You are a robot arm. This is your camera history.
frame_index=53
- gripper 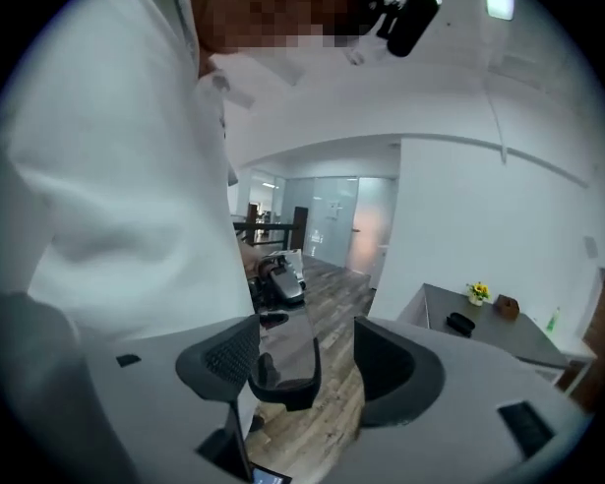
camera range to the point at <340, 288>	2.5 metres
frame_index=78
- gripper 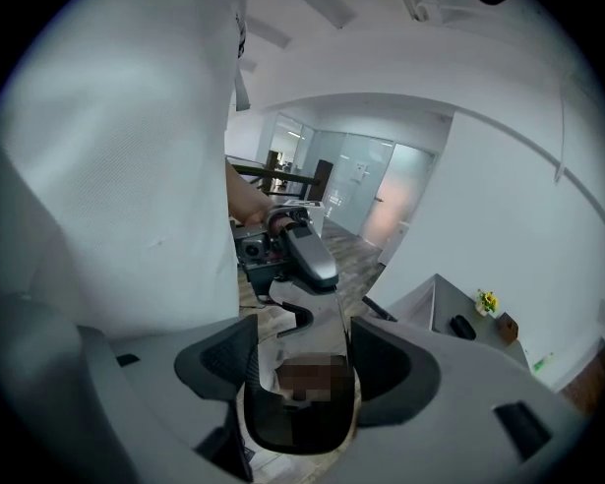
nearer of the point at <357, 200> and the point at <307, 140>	the point at <357, 200>
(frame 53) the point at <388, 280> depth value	1.3 metres
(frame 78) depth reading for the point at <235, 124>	2.6 metres
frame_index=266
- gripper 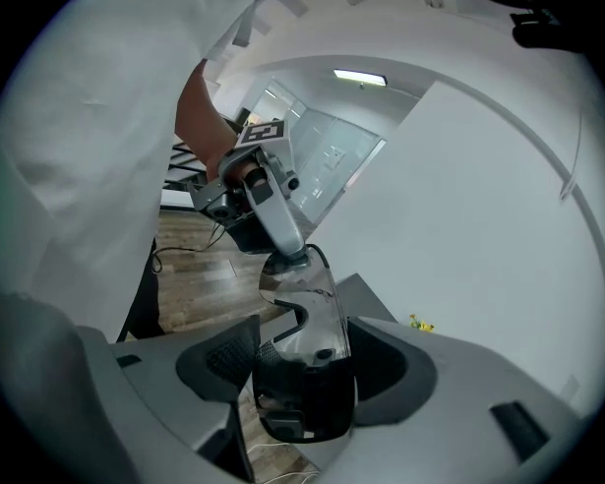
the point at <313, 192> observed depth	3.2 metres
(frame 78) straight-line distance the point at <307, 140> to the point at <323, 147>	0.6 metres
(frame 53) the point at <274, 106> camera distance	2.0 metres
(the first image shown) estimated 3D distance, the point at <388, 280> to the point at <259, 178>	3.9 metres
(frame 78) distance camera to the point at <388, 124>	2.3 metres
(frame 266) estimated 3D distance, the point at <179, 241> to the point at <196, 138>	1.3 metres
